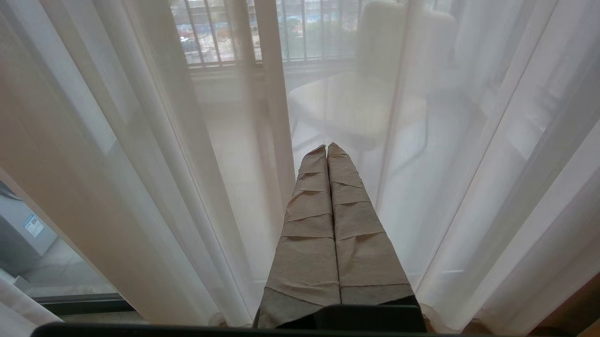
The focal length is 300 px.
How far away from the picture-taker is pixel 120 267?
596mm

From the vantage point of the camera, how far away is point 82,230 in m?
0.511

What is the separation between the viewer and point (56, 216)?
1.571ft

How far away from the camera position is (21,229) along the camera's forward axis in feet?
4.083

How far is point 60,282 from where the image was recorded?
125.7 cm

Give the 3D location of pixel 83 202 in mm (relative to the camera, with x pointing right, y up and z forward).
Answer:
(-355, -49, 487)

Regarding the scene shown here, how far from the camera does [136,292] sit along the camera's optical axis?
26.46 inches

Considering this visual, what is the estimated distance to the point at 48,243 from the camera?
1.376 meters

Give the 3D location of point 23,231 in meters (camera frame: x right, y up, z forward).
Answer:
(-1.165, -0.248, 1.254)

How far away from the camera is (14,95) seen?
14.54 inches

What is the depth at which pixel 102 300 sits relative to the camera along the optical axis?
115.3cm

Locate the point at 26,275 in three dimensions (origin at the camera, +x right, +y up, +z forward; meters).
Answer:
(-1.176, -0.439, 1.283)
